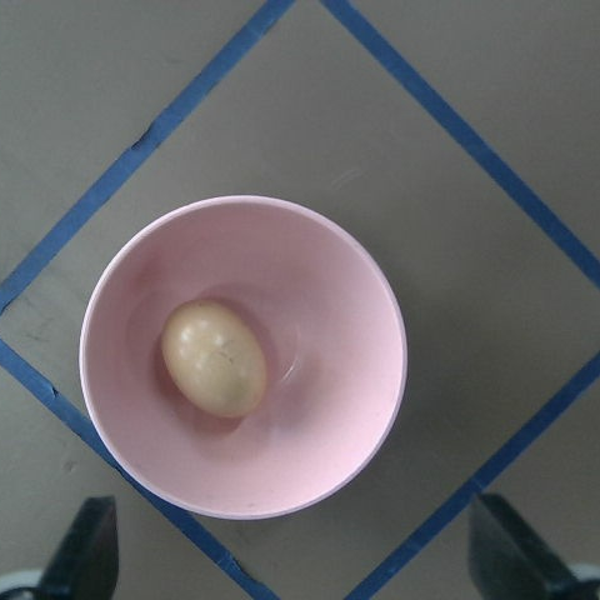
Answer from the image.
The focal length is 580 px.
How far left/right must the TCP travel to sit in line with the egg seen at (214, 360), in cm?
Should be 2.6 cm left.
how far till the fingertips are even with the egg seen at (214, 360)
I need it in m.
0.106 m more.
